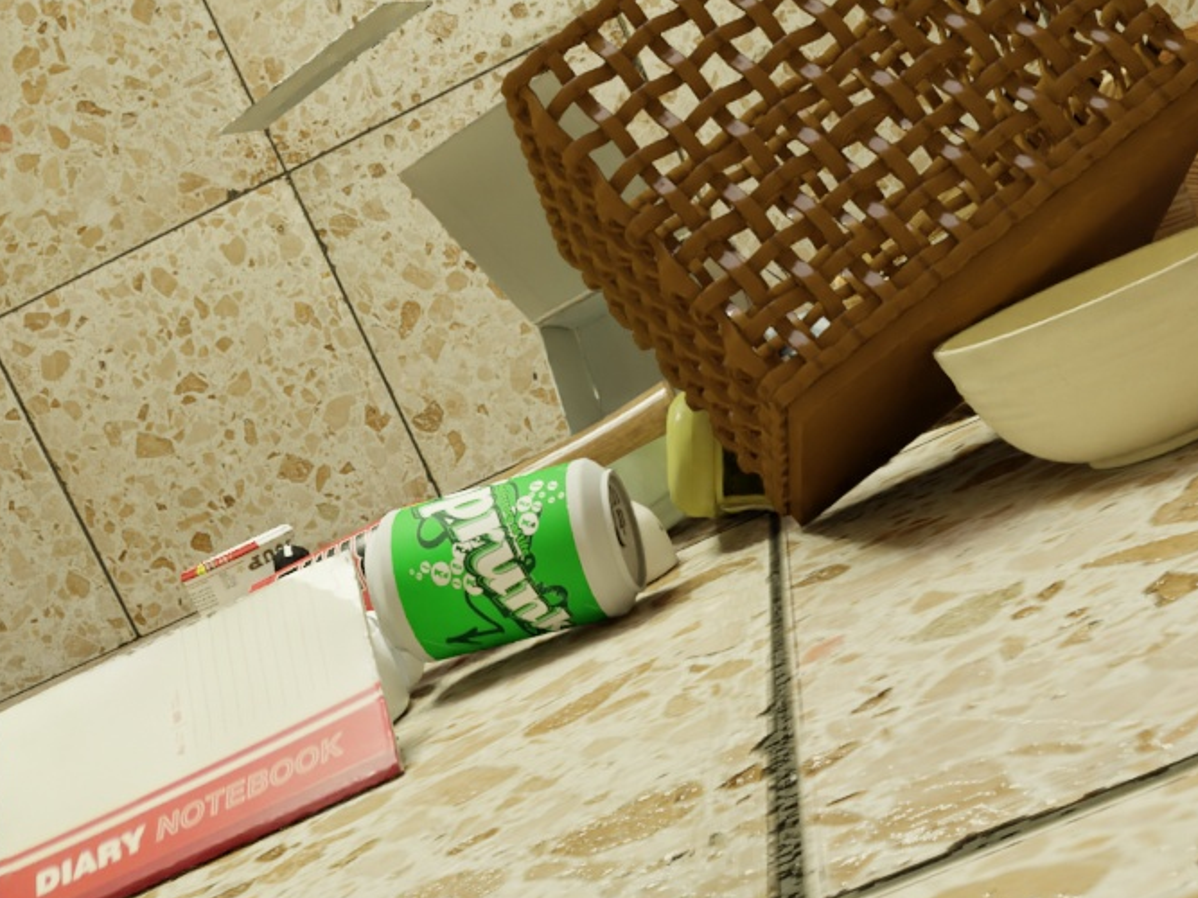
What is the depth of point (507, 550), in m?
0.861
